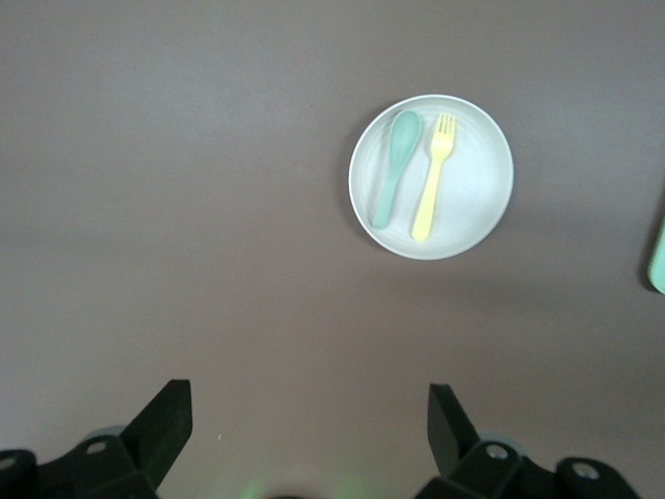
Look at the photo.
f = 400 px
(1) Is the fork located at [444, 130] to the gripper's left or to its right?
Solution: right
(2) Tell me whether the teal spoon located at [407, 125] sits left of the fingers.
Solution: No.
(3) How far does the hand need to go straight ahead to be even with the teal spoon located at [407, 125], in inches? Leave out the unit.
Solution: 13.2
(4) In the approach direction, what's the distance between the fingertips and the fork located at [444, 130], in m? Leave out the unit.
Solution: 0.341
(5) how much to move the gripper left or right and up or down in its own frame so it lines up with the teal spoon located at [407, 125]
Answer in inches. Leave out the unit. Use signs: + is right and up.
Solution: (3.8, 7.4)
